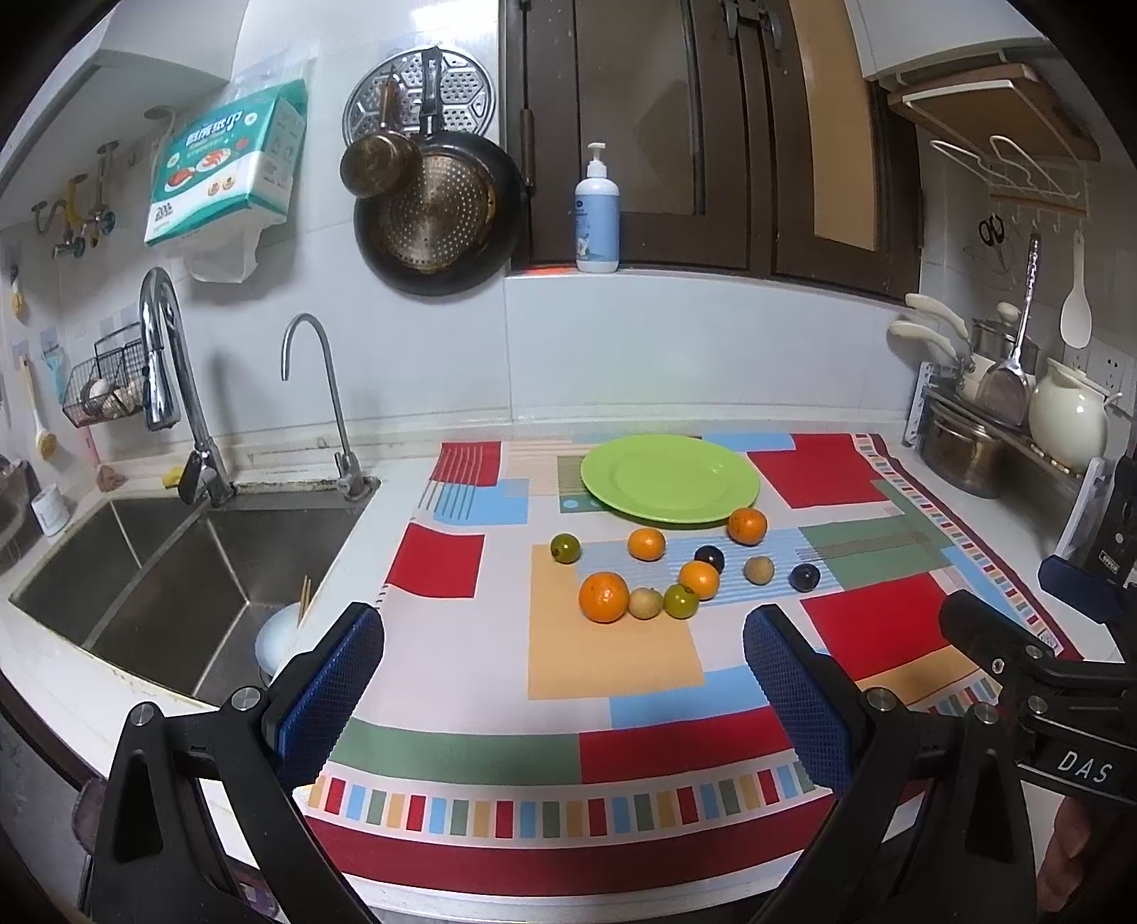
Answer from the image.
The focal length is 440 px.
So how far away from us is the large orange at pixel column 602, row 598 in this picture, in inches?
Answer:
Around 12.9in.
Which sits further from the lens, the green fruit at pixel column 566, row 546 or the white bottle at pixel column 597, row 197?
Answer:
Farther: the white bottle
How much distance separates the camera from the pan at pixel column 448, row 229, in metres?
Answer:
Approximately 0.450m.
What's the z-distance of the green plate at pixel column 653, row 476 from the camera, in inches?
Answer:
Roughly 21.4in from the viewpoint.
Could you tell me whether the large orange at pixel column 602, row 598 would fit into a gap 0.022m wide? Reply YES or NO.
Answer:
NO
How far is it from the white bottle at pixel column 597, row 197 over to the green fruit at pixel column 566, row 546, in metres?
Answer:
I get 0.437m.
